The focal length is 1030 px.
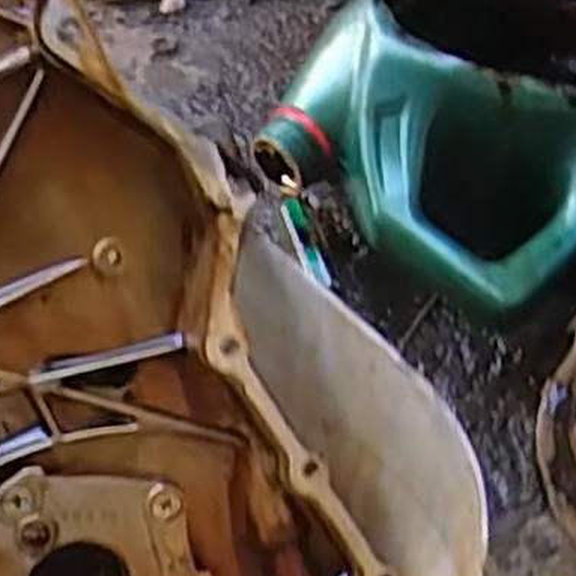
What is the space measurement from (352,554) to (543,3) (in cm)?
41.1

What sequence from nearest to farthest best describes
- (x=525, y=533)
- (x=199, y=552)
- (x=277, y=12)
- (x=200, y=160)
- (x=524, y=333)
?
(x=200, y=160)
(x=199, y=552)
(x=525, y=533)
(x=524, y=333)
(x=277, y=12)

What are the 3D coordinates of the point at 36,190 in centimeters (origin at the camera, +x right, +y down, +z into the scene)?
(-9.3, -3.6, 38.8)

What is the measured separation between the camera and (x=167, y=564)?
407 millimetres

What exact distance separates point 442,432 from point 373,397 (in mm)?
44

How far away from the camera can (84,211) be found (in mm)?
394

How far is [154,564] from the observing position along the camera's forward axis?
1.331 feet

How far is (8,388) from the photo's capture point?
388 millimetres

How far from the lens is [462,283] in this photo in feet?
1.63

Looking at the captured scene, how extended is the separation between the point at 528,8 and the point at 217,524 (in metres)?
0.42

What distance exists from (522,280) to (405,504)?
13.7 centimetres

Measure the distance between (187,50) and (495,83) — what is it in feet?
0.85

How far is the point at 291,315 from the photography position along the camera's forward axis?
398mm

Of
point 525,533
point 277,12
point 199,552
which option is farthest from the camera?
point 277,12

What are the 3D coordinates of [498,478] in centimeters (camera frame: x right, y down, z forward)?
(10.8, 9.8, 52.3)

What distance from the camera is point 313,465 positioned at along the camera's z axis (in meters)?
0.40

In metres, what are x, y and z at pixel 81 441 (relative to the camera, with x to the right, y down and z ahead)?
(-0.080, 0.059, 0.400)

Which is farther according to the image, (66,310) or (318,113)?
(318,113)

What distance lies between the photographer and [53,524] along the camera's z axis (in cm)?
39.1

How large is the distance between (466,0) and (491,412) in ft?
0.95

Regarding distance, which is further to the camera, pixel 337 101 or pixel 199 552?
pixel 337 101

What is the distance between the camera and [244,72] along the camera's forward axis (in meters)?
0.68

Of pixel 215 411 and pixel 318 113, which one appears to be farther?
pixel 318 113
